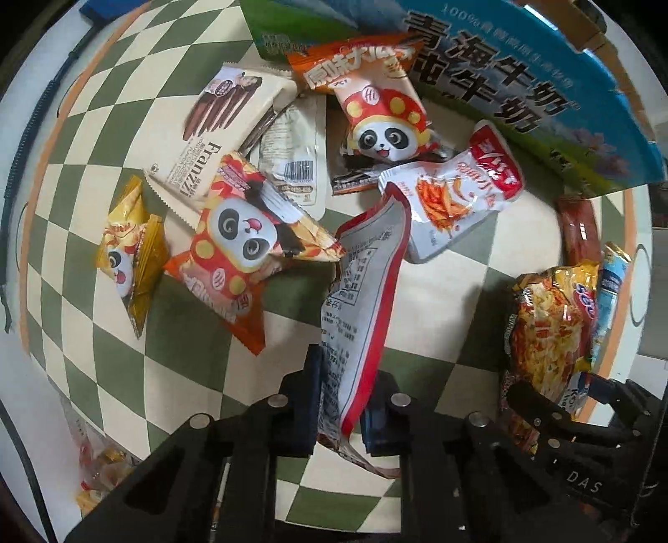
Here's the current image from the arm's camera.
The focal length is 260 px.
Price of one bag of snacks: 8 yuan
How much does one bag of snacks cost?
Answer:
8 yuan
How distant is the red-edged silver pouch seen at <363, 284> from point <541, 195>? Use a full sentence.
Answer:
The real-world distance between point <541, 195> and the red-edged silver pouch seen at <363, 284> is approximately 169 mm.
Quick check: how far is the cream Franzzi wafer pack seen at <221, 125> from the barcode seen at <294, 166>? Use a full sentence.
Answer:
The actual distance between the cream Franzzi wafer pack seen at <221, 125> and the barcode seen at <294, 166> is close to 60 mm.
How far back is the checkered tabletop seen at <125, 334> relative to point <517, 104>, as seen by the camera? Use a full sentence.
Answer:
The distance from the camera to the checkered tabletop seen at <125, 334> exceeds that to point <517, 104> by 54 mm.
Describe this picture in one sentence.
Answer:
A black gripper reaches over a round table with a green-and-white checkered top, where colorful snack packets are scattered near a blue and green box.
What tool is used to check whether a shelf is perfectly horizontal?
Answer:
A spirit level
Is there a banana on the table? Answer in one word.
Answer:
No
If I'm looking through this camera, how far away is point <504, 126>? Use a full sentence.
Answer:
In this image, the depth of point <504, 126> is roughly 120 mm.
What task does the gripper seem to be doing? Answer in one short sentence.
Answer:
It seems to be picking up a snack packet from the table.
